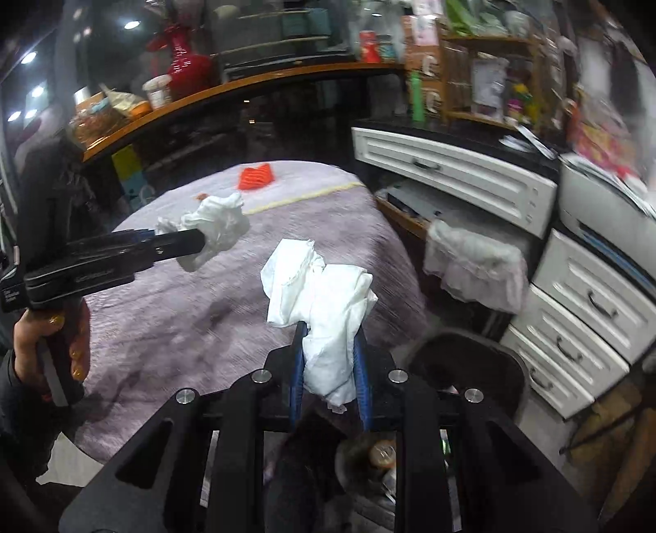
What's the camera's distance to the white tissue near (323, 303)?
Options: 22 centimetres | 12 centimetres | 76 centimetres | 41 centimetres
12 centimetres

Give me the depth of the dark trash bin near (471, 361).
Options: 8 centimetres | 4 centimetres | 36 centimetres | 17 centimetres
36 centimetres

Checking: how far is pixel (374, 67) from my camera right now?
Options: 386 centimetres | 81 centimetres | 176 centimetres
81 centimetres

Check the photo: how much farther is pixel (314, 141) than pixel (285, 379)?
Options: 160 centimetres | 74 centimetres | 345 centimetres
160 centimetres

What's the range from the camera to pixel (461, 368)?
Options: 39 centimetres | 83 centimetres
39 centimetres

Which of pixel (469, 237) and pixel (359, 204) is at the greater distance from the camera?
Options: pixel (469, 237) | pixel (359, 204)
pixel (469, 237)

I'd like the distance from the camera to pixel (468, 135).
Options: 40 centimetres | 28 centimetres | 56 centimetres | 78 centimetres
56 centimetres

Give me the direct distance from the dark trash bin near (471, 361) to the white tissue near (323, 303).
Options: 38 centimetres | 20 centimetres | 10 centimetres
38 centimetres

